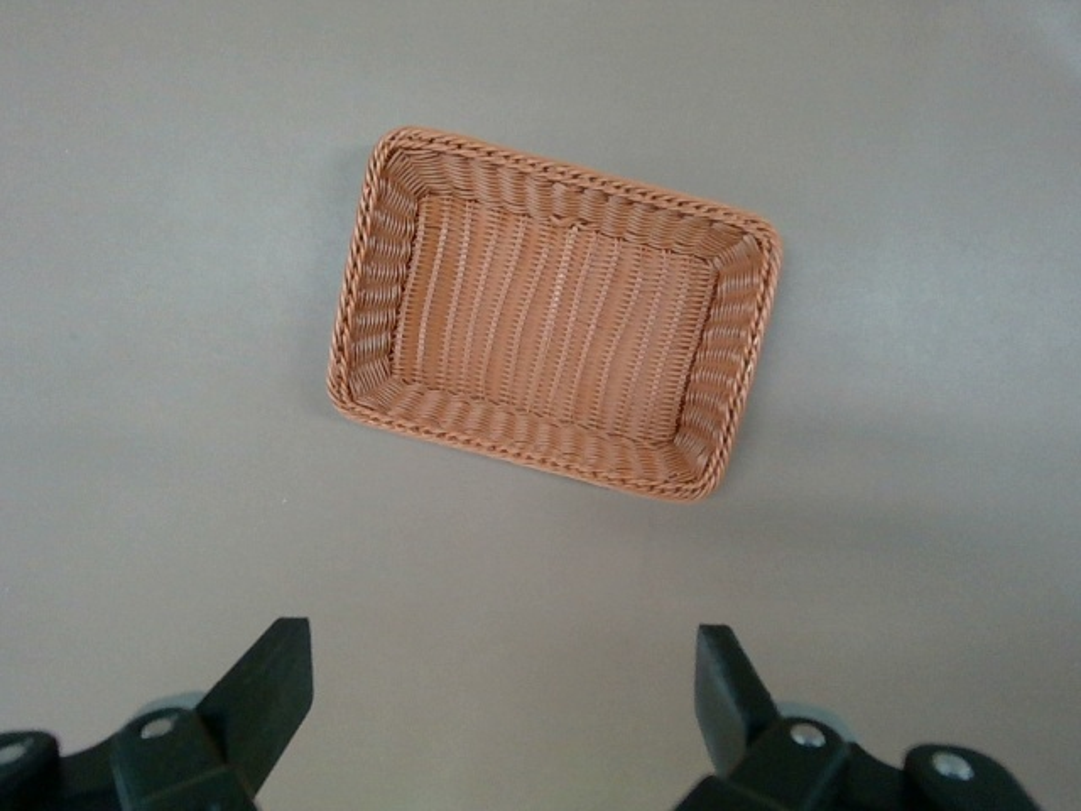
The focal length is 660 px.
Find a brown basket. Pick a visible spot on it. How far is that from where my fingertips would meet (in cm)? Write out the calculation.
Where the fingertips would meet: at (504, 660), depth ≈ 16.4 cm
Brown basket: at (553, 316), depth ≈ 59.7 cm
Ahead = object depth − fingertip depth = 59.7 − 16.4 = 43.3 cm
Right of the fingertips ≈ 1.7 cm
Down from the fingertips ≈ -15.0 cm
Straight-line distance = √(ahead² + right² + down²) = √(43.3² + 1.7² + (-15.0)²) = 45.9 cm
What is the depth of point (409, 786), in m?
0.662
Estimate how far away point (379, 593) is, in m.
0.637
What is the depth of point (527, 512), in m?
0.624
